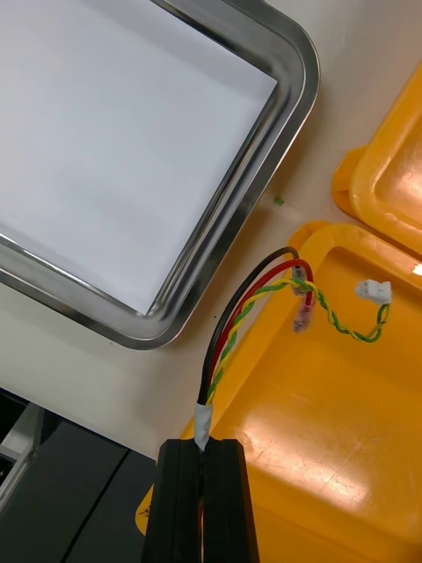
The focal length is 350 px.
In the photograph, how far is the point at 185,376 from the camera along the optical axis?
12.89 inches

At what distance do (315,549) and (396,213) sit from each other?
1.143 feet

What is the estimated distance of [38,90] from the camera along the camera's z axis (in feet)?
0.849

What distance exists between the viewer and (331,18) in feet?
0.778

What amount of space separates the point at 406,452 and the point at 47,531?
4.304 ft

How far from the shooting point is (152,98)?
25.6cm

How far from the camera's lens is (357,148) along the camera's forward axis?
0.838 feet

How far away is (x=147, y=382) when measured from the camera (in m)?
0.332

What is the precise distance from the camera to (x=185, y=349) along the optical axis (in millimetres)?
319

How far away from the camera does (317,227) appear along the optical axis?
0.272 meters

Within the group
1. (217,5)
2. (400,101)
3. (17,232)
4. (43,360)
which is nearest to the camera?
(400,101)

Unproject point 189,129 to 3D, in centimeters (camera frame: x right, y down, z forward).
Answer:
(-1.1, -11.4, 26.0)

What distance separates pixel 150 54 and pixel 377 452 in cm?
39.8

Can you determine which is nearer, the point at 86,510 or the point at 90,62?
the point at 90,62

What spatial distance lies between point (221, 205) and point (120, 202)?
0.082 metres

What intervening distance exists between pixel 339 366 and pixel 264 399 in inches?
2.96

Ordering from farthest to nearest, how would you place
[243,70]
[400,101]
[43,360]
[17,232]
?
[43,360], [17,232], [243,70], [400,101]

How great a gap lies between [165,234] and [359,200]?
0.147 metres

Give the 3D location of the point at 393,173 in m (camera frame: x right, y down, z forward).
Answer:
(0.144, -0.082, 0.261)

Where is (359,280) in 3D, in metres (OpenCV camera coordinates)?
(0.129, -0.001, 0.286)

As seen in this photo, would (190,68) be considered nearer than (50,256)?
Yes

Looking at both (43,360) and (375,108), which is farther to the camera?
(43,360)

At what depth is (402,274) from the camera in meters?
0.218
